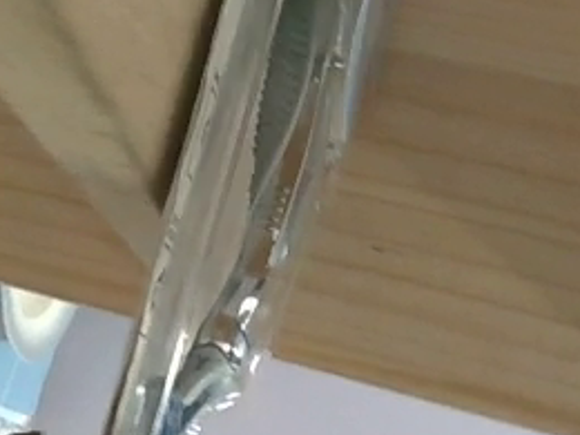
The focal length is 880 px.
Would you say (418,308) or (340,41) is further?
(418,308)

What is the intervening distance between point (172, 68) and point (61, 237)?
0.28 m

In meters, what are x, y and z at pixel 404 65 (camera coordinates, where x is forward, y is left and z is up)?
(0.399, -0.046, 0.062)

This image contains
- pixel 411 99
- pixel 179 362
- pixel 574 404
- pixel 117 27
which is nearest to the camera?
pixel 117 27

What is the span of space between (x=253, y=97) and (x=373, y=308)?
0.24 metres

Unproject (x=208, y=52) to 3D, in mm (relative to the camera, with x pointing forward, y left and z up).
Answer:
(147, 14, 26)

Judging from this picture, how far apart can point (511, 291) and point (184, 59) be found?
275mm

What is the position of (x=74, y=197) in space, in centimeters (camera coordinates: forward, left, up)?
(39.9, 9.8, 1.0)

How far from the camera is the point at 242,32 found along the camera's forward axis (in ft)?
0.48

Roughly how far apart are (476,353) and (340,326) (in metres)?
0.06

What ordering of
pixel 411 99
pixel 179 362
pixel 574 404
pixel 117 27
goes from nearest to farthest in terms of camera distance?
pixel 117 27 < pixel 179 362 < pixel 574 404 < pixel 411 99

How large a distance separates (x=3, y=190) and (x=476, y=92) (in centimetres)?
21.2

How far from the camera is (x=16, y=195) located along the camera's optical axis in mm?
401

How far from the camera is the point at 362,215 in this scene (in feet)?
1.28

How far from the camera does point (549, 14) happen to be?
40.1 cm

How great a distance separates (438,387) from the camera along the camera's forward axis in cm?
37.6

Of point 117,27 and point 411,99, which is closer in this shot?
point 117,27

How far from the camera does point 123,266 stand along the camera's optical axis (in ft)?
1.28

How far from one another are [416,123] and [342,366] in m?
0.11

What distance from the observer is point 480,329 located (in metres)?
0.38

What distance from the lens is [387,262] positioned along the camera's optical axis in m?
0.39

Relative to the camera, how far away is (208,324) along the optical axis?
148 millimetres
